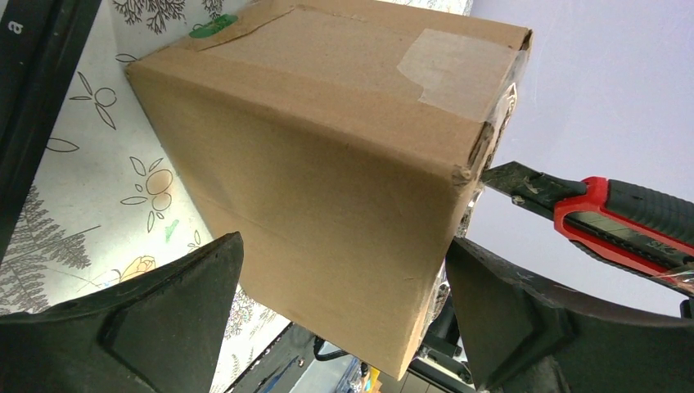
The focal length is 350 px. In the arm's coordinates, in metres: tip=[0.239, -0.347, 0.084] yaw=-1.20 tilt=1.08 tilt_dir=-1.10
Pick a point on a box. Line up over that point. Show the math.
Box: pixel (328, 104)
Spot straight below the gripper: (206, 185)
Gap right in the image ≈ -0.005 m (measured in the arm's xy plane; from this camera angle, the point appears right of the landing spot)
Gap up in the image ≈ 0.067 m
Image right, in the arm's axes = (cos(yaw), sin(yaw)) = (cos(-1.20), sin(-1.20)) = (0.362, -0.932)
Image up, in the arm's axes = (-sin(yaw), cos(yaw)) = (0.932, 0.362)
Move = gap right × image right + gap up × image up = -0.005 × (0.362, -0.932) + 0.067 × (0.932, 0.362) = (0.061, 0.029) m
Goal = tip + move = (0.239, -0.347) + (0.061, 0.029) = (0.300, -0.318) m
Length of the move = √(0.061² + 0.029²) = 0.068 m
Lined up to begin with (within 0.02 m)? 0.068 ≥ 0.02, so no
